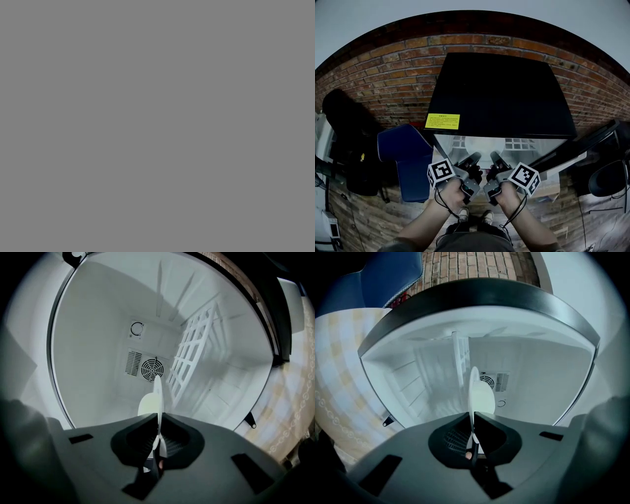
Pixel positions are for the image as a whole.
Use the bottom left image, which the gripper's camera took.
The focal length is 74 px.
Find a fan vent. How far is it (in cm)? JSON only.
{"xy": [148, 369], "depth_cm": 25.9}
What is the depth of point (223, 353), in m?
0.230
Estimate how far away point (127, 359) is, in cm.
24.9
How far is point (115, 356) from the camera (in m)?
0.240
